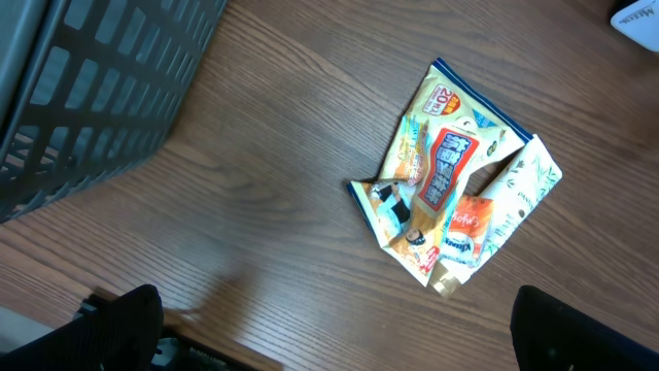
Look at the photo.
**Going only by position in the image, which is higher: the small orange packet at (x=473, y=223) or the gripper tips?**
The small orange packet at (x=473, y=223)

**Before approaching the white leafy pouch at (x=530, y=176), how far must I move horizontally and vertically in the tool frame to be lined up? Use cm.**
Right by 22.9 centimetres, down by 8.6 centimetres

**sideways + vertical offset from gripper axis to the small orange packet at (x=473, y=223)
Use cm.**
Right by 15.3 centimetres, down by 12.2 centimetres

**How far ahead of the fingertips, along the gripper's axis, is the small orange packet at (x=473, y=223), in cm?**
23.5 centimetres

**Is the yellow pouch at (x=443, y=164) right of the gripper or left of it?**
Right

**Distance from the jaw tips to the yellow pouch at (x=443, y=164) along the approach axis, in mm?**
250 millimetres

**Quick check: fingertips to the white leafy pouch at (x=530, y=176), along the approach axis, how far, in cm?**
27.7 centimetres

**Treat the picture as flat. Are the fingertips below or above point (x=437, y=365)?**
Above

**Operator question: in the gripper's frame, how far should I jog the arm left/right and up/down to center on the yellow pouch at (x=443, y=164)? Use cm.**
Right by 11.6 centimetres, down by 6.0 centimetres

